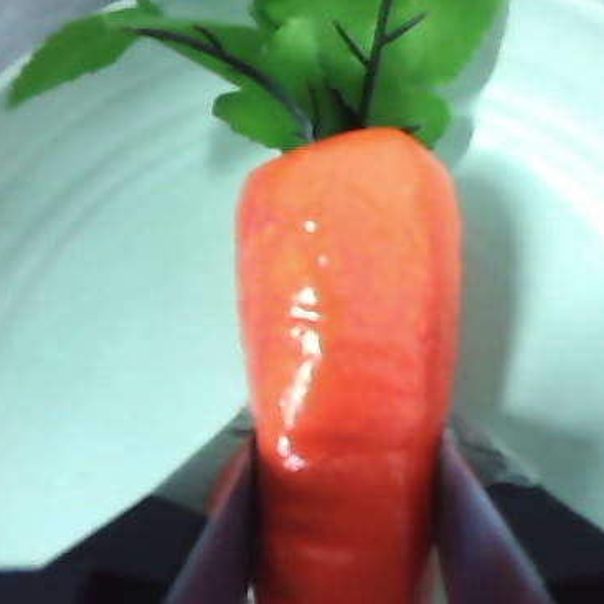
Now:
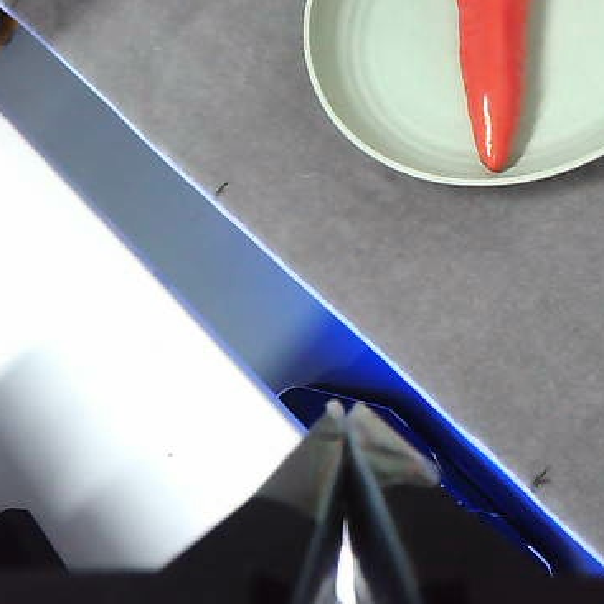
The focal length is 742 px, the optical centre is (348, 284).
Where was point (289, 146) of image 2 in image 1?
out of view
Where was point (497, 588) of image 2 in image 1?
on the gripper
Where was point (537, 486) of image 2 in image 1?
out of view
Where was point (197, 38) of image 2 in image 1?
out of view
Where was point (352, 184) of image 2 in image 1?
out of view
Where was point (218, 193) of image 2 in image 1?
out of view
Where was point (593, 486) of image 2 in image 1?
out of view
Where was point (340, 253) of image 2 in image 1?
out of view
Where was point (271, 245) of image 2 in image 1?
out of view
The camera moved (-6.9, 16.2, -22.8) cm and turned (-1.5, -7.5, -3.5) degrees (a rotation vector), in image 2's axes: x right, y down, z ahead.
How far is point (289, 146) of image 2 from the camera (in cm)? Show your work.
Match in image 1: out of view, so can't triangulate
Estimated depth ≈ 39.3 cm
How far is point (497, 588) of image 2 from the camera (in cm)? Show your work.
Match in image 1: it moves with the camera, so can't triangulate
Estimated depth ≈ 5.7 cm
